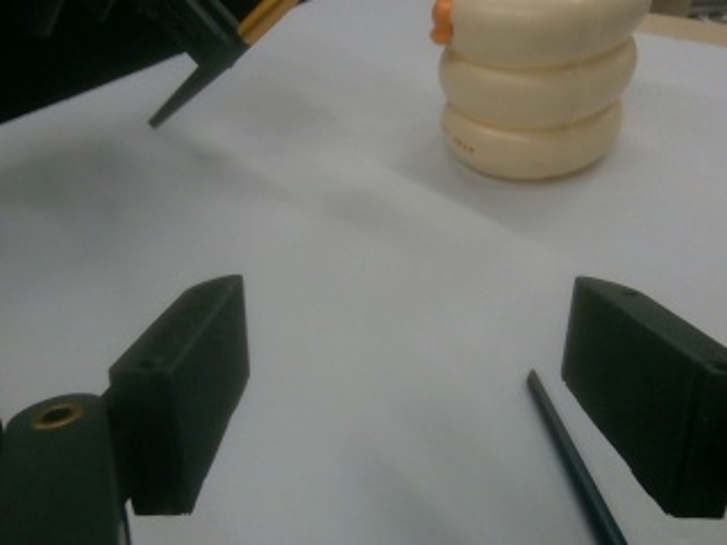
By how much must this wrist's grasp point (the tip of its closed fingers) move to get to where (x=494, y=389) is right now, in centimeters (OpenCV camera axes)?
(4.3, 4.0, 8.2)

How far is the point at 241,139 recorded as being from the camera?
36.8 cm

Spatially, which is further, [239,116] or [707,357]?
[239,116]

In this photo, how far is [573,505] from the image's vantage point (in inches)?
6.33

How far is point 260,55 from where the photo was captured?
18.88 inches

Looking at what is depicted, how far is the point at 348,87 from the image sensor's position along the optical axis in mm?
406

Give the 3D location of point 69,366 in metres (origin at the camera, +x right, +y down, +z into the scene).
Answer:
(-0.142, 0.045, 0.236)

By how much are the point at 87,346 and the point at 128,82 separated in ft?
1.126

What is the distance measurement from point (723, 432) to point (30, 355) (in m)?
0.280

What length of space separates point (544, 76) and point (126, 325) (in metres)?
0.240

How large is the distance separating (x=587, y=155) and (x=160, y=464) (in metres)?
0.264

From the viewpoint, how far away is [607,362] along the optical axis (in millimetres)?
89

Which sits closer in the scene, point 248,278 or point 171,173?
point 248,278

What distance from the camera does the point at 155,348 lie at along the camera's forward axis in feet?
0.234

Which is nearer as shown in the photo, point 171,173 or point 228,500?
point 228,500

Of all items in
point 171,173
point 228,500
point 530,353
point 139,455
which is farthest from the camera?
point 171,173

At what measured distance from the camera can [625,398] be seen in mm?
83

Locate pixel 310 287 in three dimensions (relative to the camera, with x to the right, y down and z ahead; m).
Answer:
(-0.027, 0.007, 0.250)

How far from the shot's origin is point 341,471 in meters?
0.180

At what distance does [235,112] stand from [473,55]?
0.226 meters

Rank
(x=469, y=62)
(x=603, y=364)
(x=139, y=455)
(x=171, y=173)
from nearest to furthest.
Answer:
(x=139, y=455)
(x=603, y=364)
(x=469, y=62)
(x=171, y=173)

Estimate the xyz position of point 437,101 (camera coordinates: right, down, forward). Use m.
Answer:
(0.055, -0.128, 0.368)

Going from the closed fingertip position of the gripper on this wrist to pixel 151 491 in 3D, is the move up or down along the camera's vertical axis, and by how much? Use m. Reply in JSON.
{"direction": "down", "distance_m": 0.025}

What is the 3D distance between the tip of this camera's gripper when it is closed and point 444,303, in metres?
0.121

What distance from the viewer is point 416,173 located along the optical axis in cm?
30.6

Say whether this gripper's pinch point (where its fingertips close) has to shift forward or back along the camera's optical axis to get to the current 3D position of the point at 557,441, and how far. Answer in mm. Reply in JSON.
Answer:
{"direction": "forward", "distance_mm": 62}

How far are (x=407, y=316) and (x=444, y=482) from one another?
0.077 m
